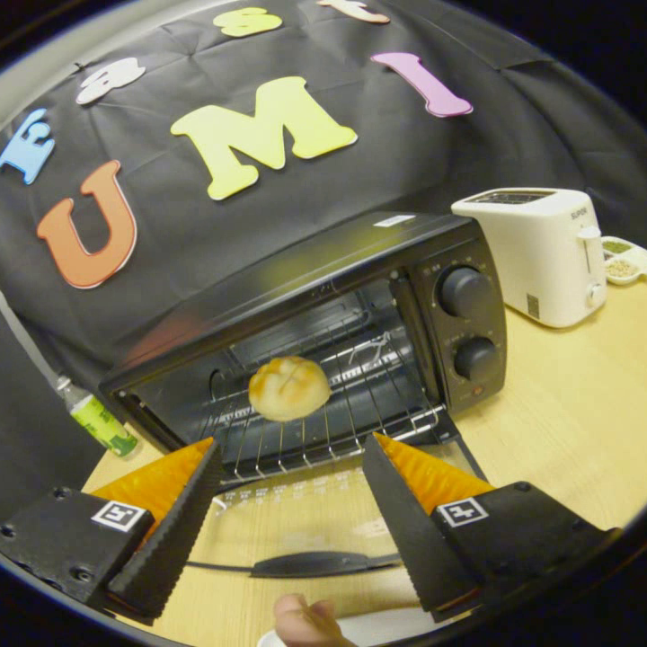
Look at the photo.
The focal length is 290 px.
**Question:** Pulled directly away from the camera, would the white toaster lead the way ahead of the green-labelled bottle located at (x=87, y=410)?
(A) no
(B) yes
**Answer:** A

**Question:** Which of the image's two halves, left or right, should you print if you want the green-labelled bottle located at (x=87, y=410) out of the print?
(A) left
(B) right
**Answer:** B

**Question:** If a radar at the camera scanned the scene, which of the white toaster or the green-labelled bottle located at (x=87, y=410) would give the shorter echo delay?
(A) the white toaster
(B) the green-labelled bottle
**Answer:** A

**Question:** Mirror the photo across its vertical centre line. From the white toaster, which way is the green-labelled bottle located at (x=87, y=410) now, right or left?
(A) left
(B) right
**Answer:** B

